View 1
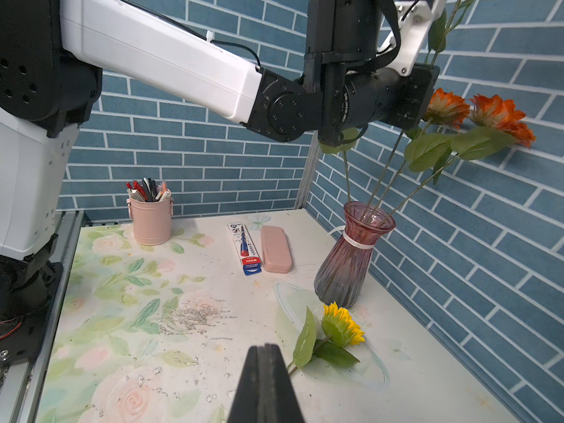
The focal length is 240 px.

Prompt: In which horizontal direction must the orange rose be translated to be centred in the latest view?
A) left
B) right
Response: A

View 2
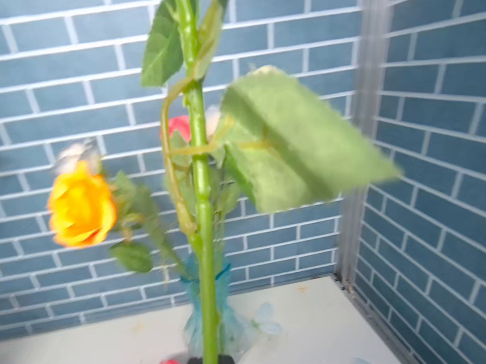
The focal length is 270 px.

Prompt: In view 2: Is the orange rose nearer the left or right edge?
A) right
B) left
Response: B

